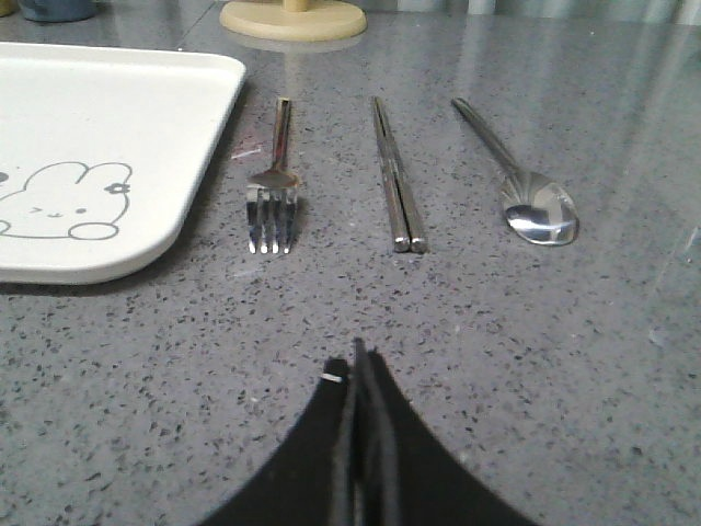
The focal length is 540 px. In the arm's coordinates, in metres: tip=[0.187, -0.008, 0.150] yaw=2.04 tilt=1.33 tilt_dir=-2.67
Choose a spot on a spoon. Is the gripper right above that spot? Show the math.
Spoon: at (519, 181)
Going straight down, the gripper lands at: (360, 513)
Offset right in the image ≈ 0.089 m
Offset up in the image ≈ 0.186 m
Image right, in the arm's axes = (cos(yaw), sin(yaw)) = (cos(2.04), sin(2.04)) = (-0.452, 0.892)
Image up, in the arm's axes = (-sin(yaw), cos(yaw)) = (-0.892, -0.452)
Move = offset right × image right + offset up × image up = 0.089 × (-0.452, 0.892) + 0.186 × (-0.892, -0.452) = (-0.206, -0.005) m
Goal = tip + move = (0.187, -0.008) + (-0.206, -0.005) = (-0.019, -0.013) m
Distance to move = √((-0.206)² + (-0.005)²) = 0.206 m
Lined up (within 0.02 m)? 0.206 ≥ 0.02, so no
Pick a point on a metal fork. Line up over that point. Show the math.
Metal fork: at (274, 187)
Going straight down, the gripper lands at: (360, 513)
Offset right in the image ≈ -0.037 m
Offset up in the image ≈ 0.139 m
Image right, in the arm's axes = (cos(yaw), sin(yaw)) = (cos(2.04), sin(2.04)) = (-0.452, 0.892)
Image up, in the arm's axes = (-sin(yaw), cos(yaw)) = (-0.892, -0.452)
Move = offset right × image right + offset up × image up = -0.037 × (-0.452, 0.892) + 0.139 × (-0.892, -0.452) = (-0.107, -0.096) m
Goal = tip + move = (0.187, -0.008) + (-0.107, -0.096) = (0.080, -0.104) m
Distance to move = √((-0.107)² + (-0.096)²) = 0.144 m
Already lined up (within 0.02 m)? 0.144 ≥ 0.02, so no
